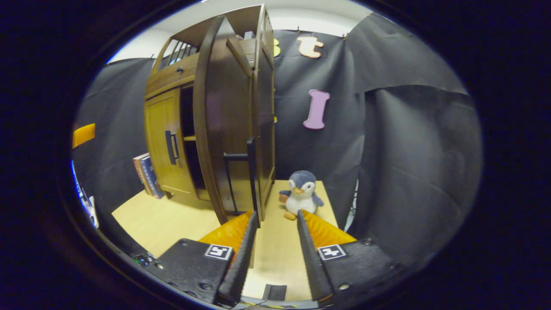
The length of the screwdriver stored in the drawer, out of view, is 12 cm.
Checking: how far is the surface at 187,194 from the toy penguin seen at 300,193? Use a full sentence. Measured point to point, the surface at 187,194 and the toy penguin seen at 300,193 are 17.9 inches apart.
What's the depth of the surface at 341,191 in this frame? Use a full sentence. The surface at 341,191 has a depth from the camera of 39.4 inches.
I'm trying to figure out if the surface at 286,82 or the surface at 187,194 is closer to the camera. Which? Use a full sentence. Between the surface at 286,82 and the surface at 187,194, the one closer to the camera is the surface at 187,194.
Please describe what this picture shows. A gripper with orange and black jaws is positioned before a wooden cabinet and a plush penguin on a light wooden surface, with dark fabric and decorative letters behind them.
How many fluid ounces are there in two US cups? 16 US fluid ounces
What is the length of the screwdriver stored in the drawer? 12 cm
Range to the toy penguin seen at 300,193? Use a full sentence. Along the camera's viewing axis, the toy penguin seen at 300,193 is 19.4 inches out.
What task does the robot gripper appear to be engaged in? Handling a plush toy near a cabinet
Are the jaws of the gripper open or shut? The jaws of the gripper are open.
